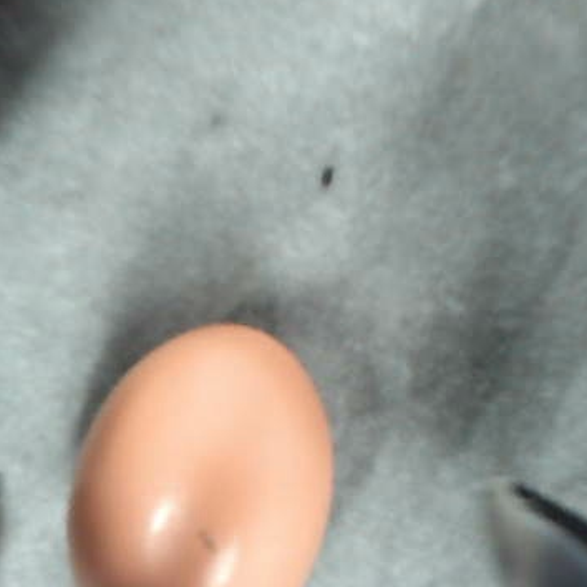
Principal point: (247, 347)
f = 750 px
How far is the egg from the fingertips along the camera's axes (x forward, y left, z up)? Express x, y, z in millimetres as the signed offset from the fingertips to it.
[-19, 7, 3]
